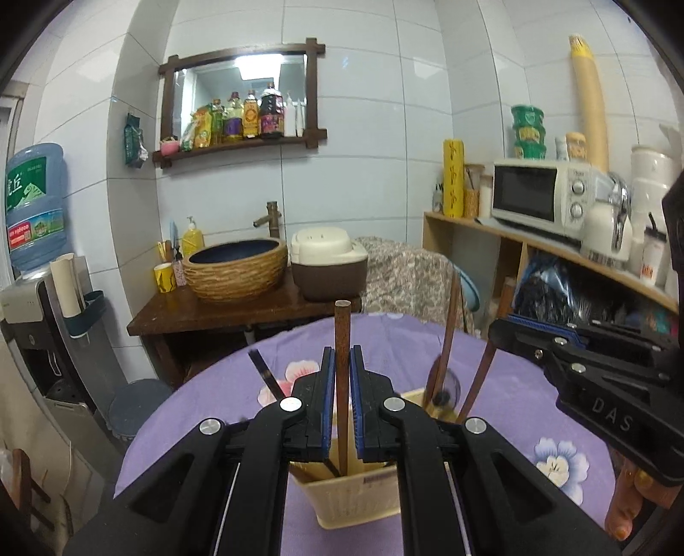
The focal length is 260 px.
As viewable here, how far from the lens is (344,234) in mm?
769

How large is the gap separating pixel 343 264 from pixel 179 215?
80.2 centimetres

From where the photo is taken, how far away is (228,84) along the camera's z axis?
2.667ft

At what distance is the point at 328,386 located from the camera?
0.094 meters

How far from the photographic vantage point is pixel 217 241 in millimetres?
1051

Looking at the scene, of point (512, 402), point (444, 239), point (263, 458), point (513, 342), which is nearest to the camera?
point (263, 458)

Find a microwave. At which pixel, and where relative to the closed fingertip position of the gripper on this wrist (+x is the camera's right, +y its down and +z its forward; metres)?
(543,201), offset (0.659, -0.316, 0.511)

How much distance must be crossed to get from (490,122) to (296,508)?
1.375 m

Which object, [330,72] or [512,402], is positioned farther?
[330,72]

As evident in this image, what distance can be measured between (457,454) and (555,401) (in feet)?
1.503

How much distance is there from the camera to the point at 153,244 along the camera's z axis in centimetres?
87.5

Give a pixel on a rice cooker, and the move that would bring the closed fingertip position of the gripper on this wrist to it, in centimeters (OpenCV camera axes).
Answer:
(329,265), offset (-3.5, -9.2, 57.0)

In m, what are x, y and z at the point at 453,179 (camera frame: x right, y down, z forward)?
(0.483, -0.471, 1.006)

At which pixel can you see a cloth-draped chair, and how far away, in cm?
(411, 278), 79.8 cm

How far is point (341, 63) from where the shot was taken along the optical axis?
2.903 ft

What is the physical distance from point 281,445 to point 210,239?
3.796 ft

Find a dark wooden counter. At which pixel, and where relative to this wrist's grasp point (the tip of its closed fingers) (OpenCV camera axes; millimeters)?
(222,317), offset (-348, 52, 573)

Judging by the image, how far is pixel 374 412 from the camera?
0.255 ft

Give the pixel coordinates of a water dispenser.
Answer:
(34, 240)

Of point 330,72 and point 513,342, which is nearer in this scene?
point 513,342

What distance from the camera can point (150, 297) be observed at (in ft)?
2.719

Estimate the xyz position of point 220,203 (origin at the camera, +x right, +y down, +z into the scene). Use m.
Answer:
(-0.524, -0.360, 1.000)

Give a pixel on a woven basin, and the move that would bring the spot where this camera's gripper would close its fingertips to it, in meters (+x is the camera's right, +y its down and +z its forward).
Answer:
(237, 272), offset (-0.300, -0.078, 0.578)
